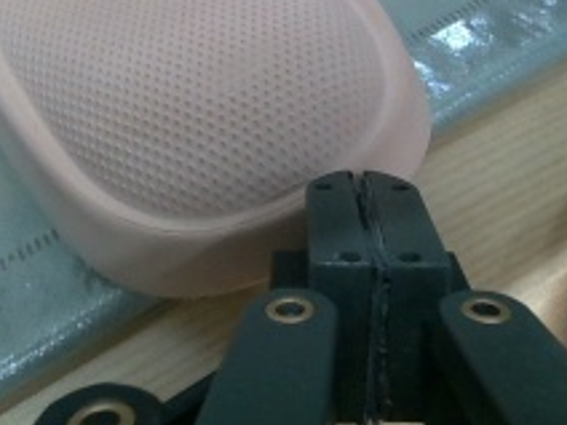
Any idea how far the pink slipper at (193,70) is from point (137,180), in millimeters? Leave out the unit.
27
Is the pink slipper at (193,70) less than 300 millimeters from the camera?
yes
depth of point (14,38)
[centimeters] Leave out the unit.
13
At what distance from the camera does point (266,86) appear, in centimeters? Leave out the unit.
12
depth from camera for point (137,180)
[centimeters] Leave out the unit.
11
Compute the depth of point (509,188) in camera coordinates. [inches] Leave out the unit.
6
